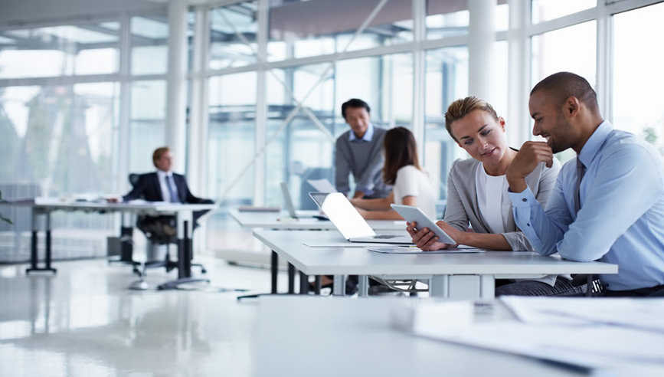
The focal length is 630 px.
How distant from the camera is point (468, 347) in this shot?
71 cm

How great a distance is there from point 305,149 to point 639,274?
240 inches

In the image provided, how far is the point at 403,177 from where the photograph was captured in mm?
3641

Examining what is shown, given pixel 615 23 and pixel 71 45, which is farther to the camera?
pixel 71 45

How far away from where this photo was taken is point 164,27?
8.62m

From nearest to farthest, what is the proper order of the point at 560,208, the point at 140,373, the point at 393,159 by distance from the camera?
1. the point at 560,208
2. the point at 140,373
3. the point at 393,159

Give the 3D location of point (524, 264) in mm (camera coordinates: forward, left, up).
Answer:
(1599, -490, -193)

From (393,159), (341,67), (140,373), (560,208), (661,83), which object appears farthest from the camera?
(341,67)

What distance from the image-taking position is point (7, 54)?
8.01 m

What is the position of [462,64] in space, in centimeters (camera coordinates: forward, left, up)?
(636, -132, 125)

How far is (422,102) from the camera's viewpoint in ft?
21.8

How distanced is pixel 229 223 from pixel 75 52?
303cm

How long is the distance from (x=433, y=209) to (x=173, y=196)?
143 inches

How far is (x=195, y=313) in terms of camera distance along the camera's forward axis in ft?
15.6

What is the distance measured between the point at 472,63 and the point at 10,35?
5.87 metres

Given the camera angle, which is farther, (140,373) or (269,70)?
(269,70)

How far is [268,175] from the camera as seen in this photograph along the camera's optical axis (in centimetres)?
806

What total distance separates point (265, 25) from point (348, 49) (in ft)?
4.47

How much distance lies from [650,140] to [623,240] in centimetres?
341

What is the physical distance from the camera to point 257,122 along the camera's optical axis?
319 inches

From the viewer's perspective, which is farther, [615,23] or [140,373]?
[615,23]

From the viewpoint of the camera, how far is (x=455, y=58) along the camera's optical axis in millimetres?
6398

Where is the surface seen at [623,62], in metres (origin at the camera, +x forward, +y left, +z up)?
(4.85, -2.24, 0.97)
